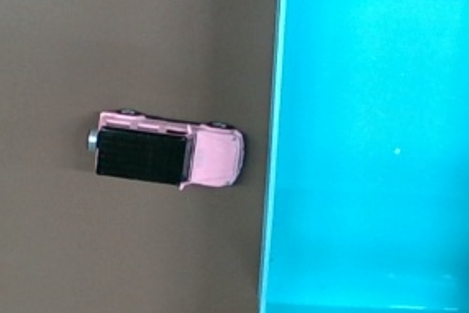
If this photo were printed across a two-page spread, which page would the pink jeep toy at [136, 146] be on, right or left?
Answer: left
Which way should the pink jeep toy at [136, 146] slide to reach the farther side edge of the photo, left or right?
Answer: right
